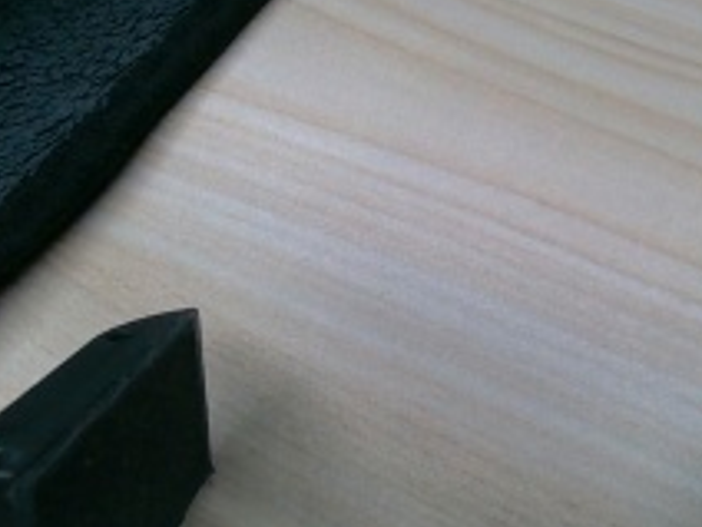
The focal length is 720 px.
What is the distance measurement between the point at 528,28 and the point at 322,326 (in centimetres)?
7.4

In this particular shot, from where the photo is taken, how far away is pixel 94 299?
12.1cm

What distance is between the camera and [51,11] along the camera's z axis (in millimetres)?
147

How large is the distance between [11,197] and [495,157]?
8.0 centimetres

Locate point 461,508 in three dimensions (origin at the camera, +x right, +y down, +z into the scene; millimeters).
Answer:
(15, 34, 97)

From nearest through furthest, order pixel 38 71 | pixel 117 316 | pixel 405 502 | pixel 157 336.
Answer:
pixel 157 336
pixel 405 502
pixel 117 316
pixel 38 71

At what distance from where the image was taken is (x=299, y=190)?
0.416ft

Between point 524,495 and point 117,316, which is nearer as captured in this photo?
point 524,495

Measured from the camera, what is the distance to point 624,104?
129 millimetres

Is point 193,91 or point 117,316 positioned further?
point 193,91

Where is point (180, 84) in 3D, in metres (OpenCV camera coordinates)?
(-0.031, -0.033, 0.141)

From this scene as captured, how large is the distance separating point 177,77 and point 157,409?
3.29 inches

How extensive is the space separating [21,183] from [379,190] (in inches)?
2.29

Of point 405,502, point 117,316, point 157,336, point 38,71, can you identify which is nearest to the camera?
point 157,336

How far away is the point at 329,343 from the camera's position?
112 mm

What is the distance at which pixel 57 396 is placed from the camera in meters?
0.067

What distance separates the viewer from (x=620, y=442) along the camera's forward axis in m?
0.098

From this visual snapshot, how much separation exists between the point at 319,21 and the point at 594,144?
0.061m

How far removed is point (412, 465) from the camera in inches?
3.97

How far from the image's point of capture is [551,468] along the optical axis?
9.8 centimetres

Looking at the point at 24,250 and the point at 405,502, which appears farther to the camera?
the point at 24,250

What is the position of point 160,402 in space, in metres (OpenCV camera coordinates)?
(-0.019, 0.014, 0.075)
